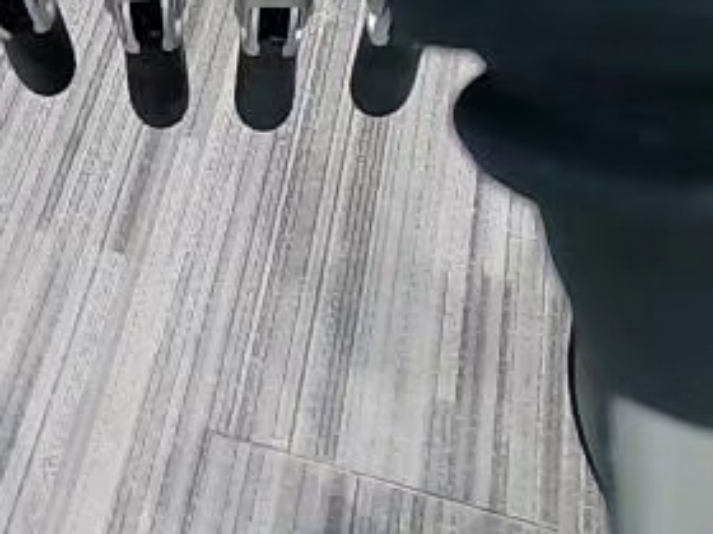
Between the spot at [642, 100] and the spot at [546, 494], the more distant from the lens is the spot at [546, 494].
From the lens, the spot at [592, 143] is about 7.1 centimeters away.
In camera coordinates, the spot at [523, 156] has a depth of 7.5 centimeters.
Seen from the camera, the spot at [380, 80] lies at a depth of 17.9 centimeters.
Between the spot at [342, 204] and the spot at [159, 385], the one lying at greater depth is the spot at [342, 204].
